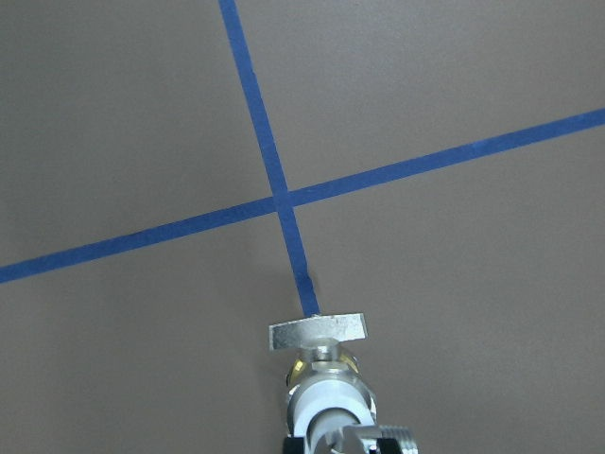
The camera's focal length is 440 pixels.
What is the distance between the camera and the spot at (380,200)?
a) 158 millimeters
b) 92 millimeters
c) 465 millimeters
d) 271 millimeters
d)

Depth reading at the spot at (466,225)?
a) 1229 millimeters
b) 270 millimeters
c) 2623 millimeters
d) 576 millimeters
b)

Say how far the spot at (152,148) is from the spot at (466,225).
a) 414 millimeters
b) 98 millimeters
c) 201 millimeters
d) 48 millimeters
c)

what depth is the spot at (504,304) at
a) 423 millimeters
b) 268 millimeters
b)

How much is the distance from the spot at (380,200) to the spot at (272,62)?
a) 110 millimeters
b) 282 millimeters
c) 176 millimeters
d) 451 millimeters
a)

